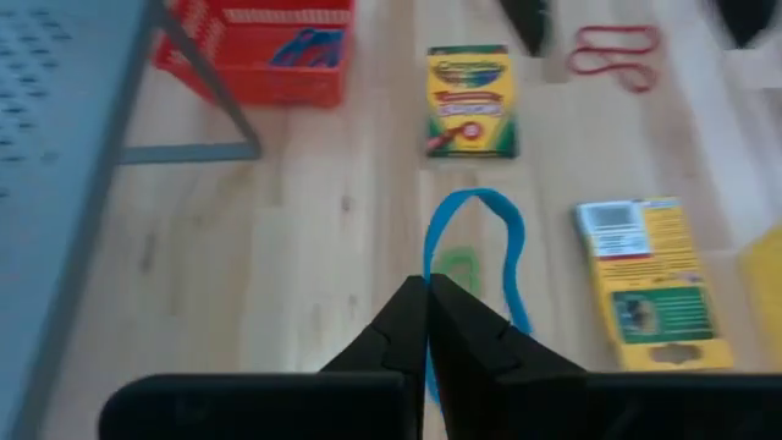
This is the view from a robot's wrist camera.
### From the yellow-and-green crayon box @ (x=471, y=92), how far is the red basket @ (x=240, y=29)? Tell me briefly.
About 23.3 cm, straight-line.

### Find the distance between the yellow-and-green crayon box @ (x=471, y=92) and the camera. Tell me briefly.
Estimated at 32.6 cm.

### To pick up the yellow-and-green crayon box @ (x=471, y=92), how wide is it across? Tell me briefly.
Something like 7.0 cm.

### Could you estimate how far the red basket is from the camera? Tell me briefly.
38.0 cm from the camera.

